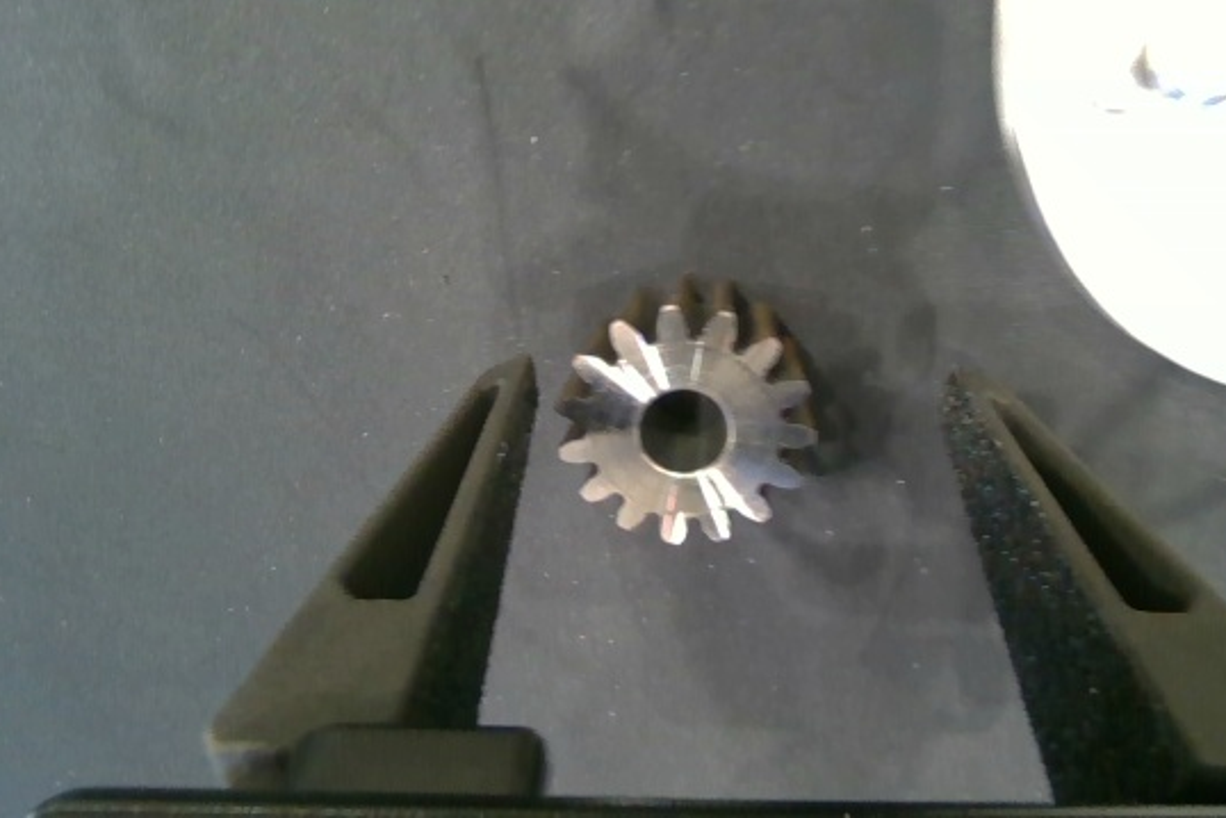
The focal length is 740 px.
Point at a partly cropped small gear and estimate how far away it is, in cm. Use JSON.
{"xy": [684, 429], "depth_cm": 12.9}
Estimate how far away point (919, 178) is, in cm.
13.1
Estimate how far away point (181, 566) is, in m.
0.169
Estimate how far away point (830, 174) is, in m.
0.132
